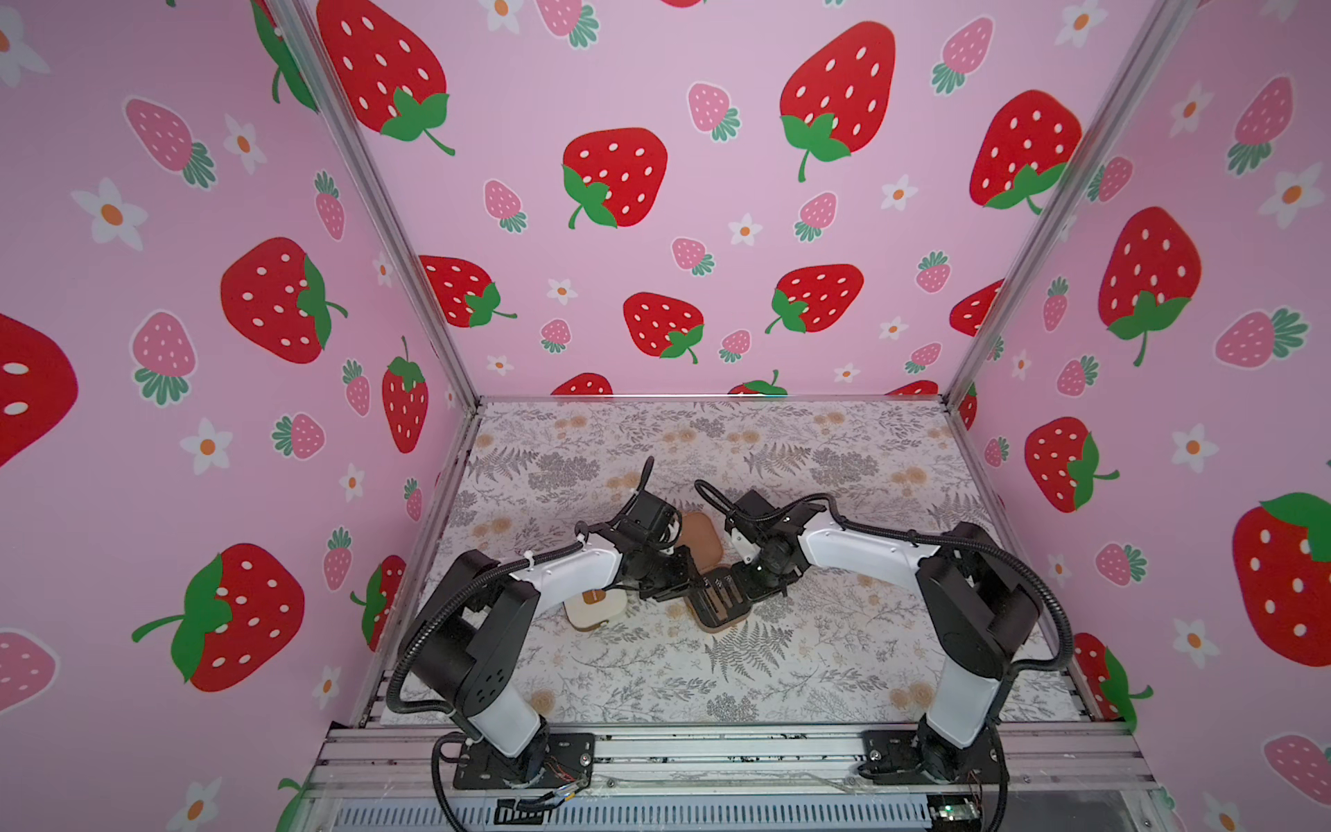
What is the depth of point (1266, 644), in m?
0.589
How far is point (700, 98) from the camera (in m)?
0.791
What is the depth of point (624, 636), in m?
0.871
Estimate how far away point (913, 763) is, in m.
0.744
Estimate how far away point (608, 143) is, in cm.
84.1
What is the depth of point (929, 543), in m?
0.530
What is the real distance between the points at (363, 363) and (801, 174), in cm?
81.2
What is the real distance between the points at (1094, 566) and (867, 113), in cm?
82.4
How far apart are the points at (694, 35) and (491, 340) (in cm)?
69.7
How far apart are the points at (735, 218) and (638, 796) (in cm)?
96.0
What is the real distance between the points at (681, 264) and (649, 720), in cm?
81.8
